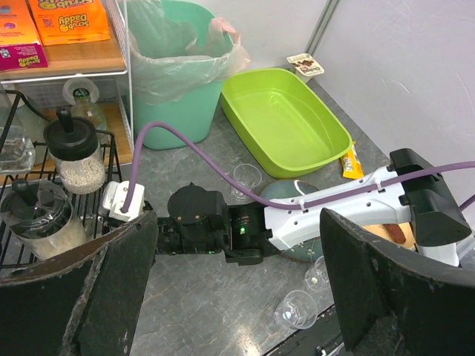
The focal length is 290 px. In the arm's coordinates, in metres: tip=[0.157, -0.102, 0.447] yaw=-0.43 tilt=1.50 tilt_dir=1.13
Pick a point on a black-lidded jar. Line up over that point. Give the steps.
Black-lidded jar: pixel (71, 140)
Spot straight below the gripper: (184, 337)
Offset right in the image ≈ -0.181 m
Offset up in the image ≈ 0.189 m
Image right, in the arm's axes = (cos(yaw), sin(yaw)) = (cos(-0.43), sin(-0.43)) = (0.909, -0.417)
Image up, in the arm's axes = (-sin(yaw), cos(yaw)) = (0.417, 0.909)
Move = offset right × image right + offset up × image up = -0.181 × (0.909, -0.417) + 0.189 × (0.417, 0.909) = (-0.086, 0.247) m
Goal = tip + move = (0.157, -0.102) + (-0.086, 0.247) = (0.071, 0.145) m
Distance to move = √((-0.086)² + 0.247²) = 0.262 m
Lined up already (within 0.02 m)? 0.262 ≥ 0.02, so no
